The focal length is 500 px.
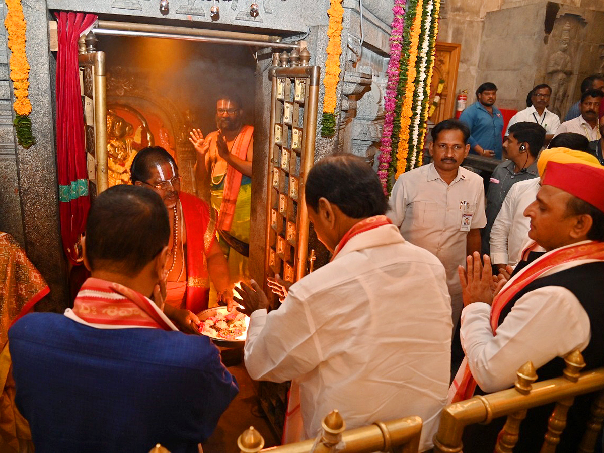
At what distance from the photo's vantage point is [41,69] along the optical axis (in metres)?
3.28

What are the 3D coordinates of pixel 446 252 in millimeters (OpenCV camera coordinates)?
(1148, 206, 3998)

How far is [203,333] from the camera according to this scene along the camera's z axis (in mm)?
3646

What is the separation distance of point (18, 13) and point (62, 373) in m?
2.64

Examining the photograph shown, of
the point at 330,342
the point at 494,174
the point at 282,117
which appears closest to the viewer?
the point at 330,342

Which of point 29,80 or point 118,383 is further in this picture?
point 29,80

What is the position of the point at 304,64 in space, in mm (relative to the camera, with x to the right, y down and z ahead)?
(16, -1114, 3447)

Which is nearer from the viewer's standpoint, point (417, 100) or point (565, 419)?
point (565, 419)

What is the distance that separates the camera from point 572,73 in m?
9.41

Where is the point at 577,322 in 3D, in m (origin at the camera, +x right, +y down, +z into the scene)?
(0.94, 0.33, 1.71)

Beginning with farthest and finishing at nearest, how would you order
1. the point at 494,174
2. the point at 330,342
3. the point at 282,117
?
the point at 494,174, the point at 282,117, the point at 330,342

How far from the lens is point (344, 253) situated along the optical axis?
177cm

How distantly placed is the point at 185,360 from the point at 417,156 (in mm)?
5118

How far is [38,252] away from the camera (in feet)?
12.0

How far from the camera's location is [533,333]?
68.0 inches

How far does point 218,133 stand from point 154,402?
12.4ft

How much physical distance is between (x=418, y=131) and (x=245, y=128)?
2.00 meters

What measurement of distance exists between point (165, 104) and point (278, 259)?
1926mm

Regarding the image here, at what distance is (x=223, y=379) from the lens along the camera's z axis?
1558 millimetres

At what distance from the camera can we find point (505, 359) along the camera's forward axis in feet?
5.83

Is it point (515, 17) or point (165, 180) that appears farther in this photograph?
point (515, 17)

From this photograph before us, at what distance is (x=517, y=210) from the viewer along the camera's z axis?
380 cm

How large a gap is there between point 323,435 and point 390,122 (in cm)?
417
